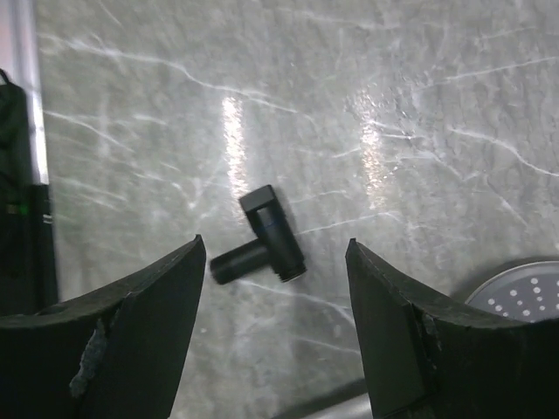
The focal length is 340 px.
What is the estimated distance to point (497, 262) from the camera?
22.7 cm

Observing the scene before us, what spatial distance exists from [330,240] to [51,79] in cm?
25.6

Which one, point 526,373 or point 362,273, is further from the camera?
point 362,273

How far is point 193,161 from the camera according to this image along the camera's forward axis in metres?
0.257

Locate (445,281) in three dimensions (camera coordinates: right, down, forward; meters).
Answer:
(0.108, 0.050, 0.232)

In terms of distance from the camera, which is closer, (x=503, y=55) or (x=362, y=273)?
(x=362, y=273)

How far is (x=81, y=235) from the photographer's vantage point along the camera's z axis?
0.270 m

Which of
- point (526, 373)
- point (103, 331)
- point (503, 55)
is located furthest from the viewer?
point (503, 55)

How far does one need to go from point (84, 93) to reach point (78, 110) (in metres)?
0.014

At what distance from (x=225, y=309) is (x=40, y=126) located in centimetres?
20.9

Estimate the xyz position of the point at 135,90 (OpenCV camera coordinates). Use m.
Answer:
(-0.116, -0.091, 0.263)

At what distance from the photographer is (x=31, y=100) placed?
10.70 inches

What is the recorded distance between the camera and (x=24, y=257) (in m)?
0.260

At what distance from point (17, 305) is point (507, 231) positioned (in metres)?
0.358

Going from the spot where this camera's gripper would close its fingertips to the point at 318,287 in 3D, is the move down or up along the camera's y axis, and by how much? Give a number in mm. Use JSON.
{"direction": "down", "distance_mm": 38}

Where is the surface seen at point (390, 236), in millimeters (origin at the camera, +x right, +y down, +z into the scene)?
(72, 20, 237)

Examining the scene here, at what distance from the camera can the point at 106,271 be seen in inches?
10.53

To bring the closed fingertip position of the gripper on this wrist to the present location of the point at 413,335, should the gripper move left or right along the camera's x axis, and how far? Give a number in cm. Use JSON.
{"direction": "right", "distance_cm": 3.2}

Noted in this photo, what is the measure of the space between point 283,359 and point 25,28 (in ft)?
1.082

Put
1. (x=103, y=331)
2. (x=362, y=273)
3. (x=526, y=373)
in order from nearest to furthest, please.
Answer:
(x=526, y=373)
(x=103, y=331)
(x=362, y=273)

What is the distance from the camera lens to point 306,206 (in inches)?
9.64

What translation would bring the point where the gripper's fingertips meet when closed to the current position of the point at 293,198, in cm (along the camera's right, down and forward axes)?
(1.1, -2.5, 9.7)

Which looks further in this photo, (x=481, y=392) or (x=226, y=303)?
(x=226, y=303)

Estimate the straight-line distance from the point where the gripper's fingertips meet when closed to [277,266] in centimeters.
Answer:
8.0

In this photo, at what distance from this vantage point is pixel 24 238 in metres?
0.260

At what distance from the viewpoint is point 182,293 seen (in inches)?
4.78

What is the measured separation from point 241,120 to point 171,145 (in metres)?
0.057
